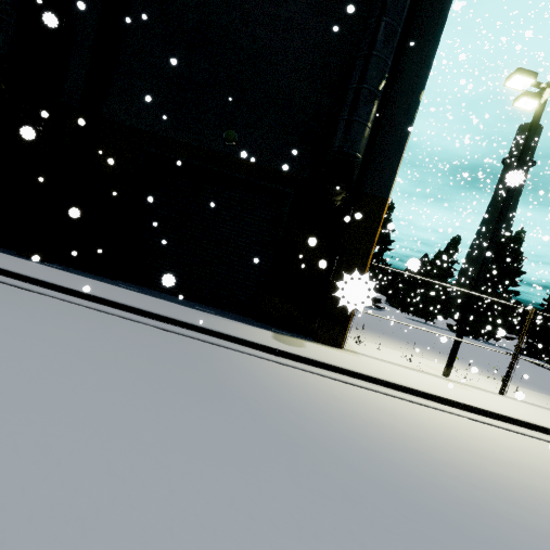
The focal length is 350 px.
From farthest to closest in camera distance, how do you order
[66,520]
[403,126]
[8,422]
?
[403,126] > [8,422] > [66,520]

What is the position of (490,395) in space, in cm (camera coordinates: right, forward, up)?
(686, 1058, -386)

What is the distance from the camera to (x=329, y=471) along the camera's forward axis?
4.33 m

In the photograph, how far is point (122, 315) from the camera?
865 centimetres

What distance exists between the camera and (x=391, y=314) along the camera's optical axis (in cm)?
4482

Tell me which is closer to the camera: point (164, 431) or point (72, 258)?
point (164, 431)

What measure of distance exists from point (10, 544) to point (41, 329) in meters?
4.89

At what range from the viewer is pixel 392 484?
4412mm

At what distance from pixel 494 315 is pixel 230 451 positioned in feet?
140

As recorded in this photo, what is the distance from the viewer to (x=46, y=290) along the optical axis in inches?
353

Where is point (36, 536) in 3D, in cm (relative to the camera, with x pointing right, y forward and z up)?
(-176, 246, -193)

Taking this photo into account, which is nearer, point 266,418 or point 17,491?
point 17,491

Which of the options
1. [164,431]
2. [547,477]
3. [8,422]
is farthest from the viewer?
[547,477]

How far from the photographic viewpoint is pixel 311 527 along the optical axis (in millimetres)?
3230

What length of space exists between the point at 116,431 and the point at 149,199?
28.0 feet

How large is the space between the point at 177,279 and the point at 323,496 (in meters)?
9.46

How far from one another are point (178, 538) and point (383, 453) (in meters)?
3.57

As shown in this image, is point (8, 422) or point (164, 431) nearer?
point (8, 422)

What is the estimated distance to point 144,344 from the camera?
23.7 feet

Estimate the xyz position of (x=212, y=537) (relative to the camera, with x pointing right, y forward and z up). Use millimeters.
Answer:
(-540, 2833, -2265)

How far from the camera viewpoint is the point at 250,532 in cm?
300

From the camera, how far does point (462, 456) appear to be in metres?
5.97

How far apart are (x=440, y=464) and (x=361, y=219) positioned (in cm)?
734
